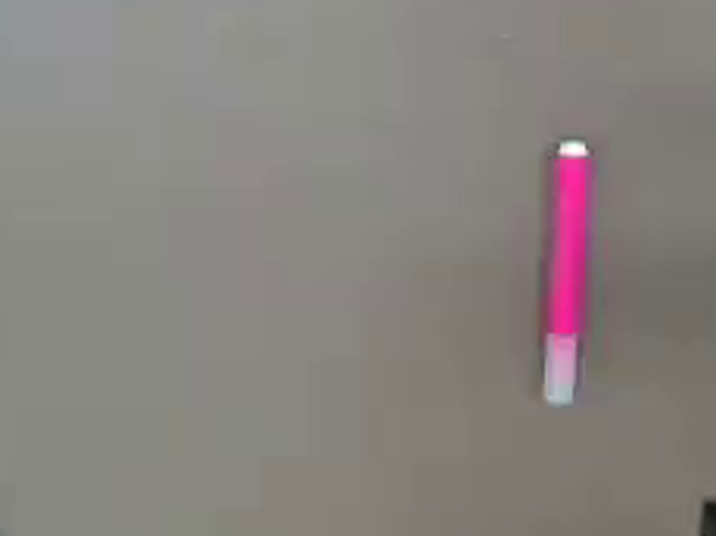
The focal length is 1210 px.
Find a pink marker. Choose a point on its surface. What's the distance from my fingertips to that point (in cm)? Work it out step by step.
Where the fingertips would meet: at (352, 518), depth: about 15.6 cm
Pink marker: at (574, 157), depth: about 60.4 cm
Forward = object depth - fingertip depth = 60.4 - 15.6 = 44.8 cm
Right of the fingertips: about 8.7 cm
Down from the fingertips: about -3.5 cm
Total distance = sqrt(forward^2 + right^2 + down^2) = sqrt(44.8^2 + 8.7^2 + (-3.5)^2) = 45.8 cm
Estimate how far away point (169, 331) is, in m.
0.621
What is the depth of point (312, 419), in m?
0.625
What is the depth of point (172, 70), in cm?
60.8
